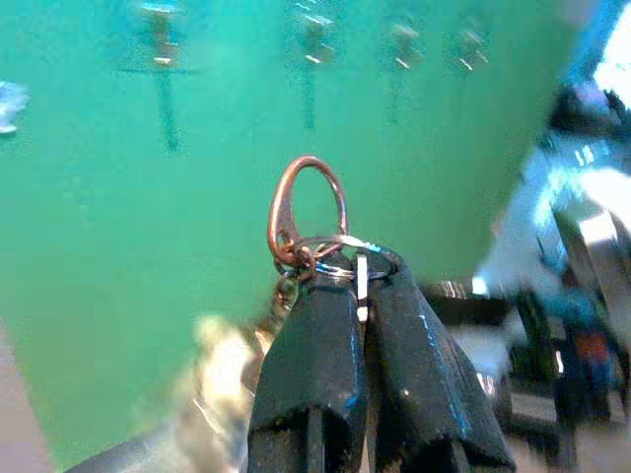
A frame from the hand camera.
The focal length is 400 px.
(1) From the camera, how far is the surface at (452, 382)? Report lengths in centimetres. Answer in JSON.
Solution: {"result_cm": 6.1}
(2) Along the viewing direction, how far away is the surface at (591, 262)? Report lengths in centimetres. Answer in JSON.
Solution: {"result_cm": 13.3}
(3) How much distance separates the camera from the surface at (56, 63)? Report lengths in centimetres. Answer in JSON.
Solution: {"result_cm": 19.0}
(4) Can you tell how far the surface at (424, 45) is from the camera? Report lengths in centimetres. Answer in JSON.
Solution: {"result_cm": 34.9}
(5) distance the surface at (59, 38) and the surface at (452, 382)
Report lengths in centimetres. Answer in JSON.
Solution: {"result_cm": 22.1}
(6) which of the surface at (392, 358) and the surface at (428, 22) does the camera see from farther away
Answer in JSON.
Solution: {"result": "surface at (428, 22)"}
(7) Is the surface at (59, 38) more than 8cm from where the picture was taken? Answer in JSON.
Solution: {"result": true}
